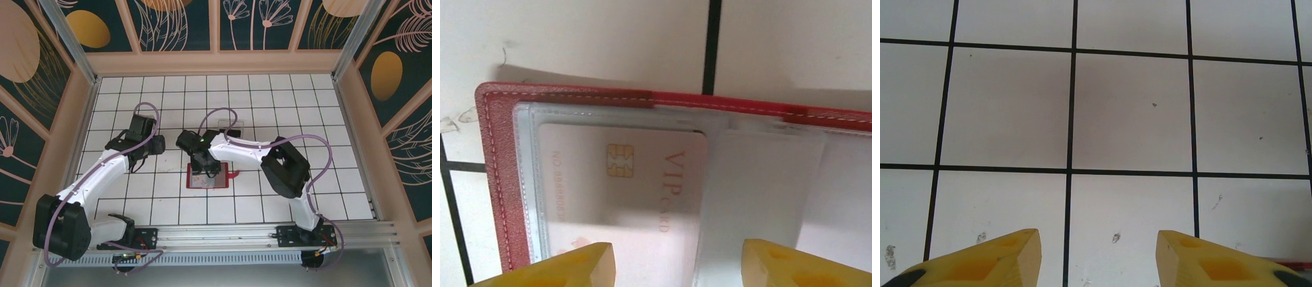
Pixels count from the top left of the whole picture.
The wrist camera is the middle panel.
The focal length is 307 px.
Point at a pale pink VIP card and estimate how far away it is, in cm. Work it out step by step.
Position in the image: (632, 188)
Edges: (532, 219), (698, 233)
Size in the image = √((698 − 532)² + (233 − 219)²) = 167 px
Actual size ≈ 6.2 cm
Distance = focal length × actual size ÷ size in the image = 307 × 6.2 ÷ 167 = 11.4 cm
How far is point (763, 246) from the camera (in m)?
0.082
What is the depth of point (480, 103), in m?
0.106
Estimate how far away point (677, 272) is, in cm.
11.7
